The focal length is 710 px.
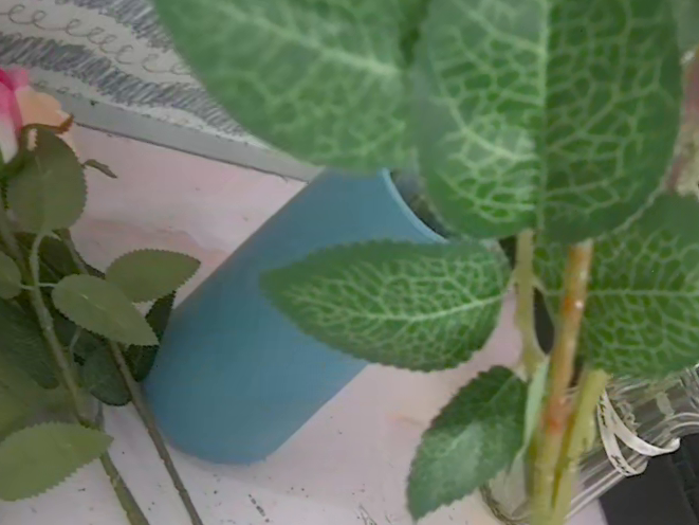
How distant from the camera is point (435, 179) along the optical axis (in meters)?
0.098

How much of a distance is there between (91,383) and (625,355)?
1.108 feet

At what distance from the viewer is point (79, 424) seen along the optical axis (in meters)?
0.394

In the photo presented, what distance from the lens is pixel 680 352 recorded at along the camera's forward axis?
11.0cm

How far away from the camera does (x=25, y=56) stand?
1.729 feet

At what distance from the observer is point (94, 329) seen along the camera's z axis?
39.3cm

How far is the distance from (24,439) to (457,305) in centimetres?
29.8

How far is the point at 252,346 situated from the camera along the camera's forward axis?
1.238 ft

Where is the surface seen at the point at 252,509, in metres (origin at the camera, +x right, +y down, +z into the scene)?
(-0.057, 0.143, 0.446)

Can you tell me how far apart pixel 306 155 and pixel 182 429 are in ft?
1.157

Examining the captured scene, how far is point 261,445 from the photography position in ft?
1.417

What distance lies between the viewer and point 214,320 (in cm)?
39.3

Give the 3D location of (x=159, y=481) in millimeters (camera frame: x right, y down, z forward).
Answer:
(-102, 117, 422)

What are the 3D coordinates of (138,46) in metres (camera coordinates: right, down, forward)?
(-0.129, -0.127, 0.534)

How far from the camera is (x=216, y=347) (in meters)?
0.393
